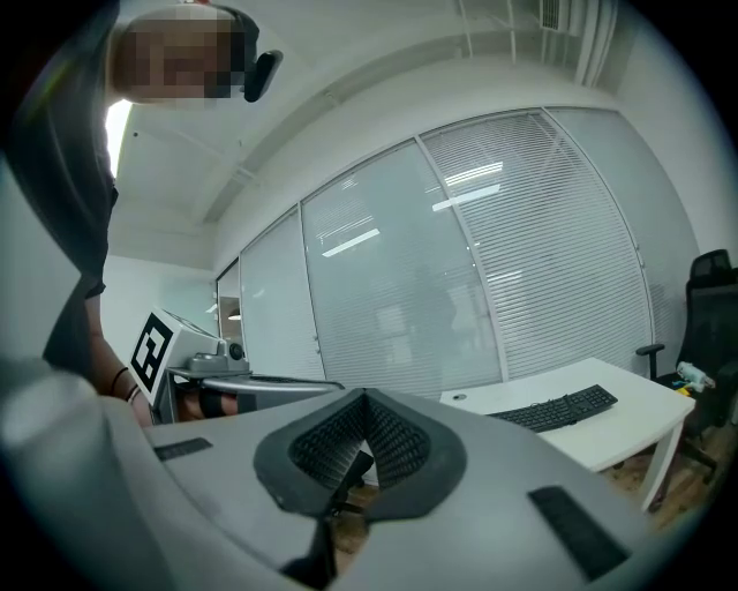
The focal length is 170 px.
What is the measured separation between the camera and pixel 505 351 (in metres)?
0.66

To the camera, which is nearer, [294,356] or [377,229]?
[377,229]

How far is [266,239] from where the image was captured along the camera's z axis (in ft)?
4.74

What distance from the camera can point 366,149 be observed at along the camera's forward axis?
1.05 meters

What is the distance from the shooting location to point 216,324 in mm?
1845

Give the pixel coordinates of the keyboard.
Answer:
(565,408)

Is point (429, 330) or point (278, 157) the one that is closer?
point (429, 330)

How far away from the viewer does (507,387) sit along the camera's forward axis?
0.58 metres

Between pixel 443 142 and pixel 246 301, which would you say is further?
pixel 246 301

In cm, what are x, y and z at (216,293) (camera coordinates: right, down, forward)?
(-210.5, -6.1, 193.0)

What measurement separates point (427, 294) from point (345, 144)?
1.36m

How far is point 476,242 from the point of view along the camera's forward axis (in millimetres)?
746

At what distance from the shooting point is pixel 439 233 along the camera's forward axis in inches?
32.38

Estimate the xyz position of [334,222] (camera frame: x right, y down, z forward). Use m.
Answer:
(-0.236, -0.512, 1.107)

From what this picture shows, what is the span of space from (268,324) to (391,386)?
1.09 m

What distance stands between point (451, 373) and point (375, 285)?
1.952 ft

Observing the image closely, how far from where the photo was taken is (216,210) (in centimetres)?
204.1

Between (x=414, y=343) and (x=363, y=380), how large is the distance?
36.5cm
